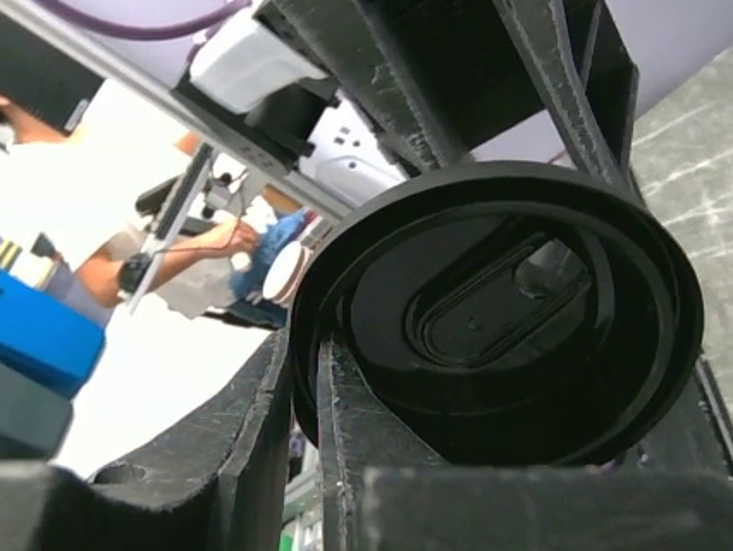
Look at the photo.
The camera sees pixel x=6, y=369 at a depth of 224 cm.
The camera sees pixel x=436, y=298 at a depth of 16 cm.
The camera sees pixel x=480, y=136 at a depth of 21 cm.
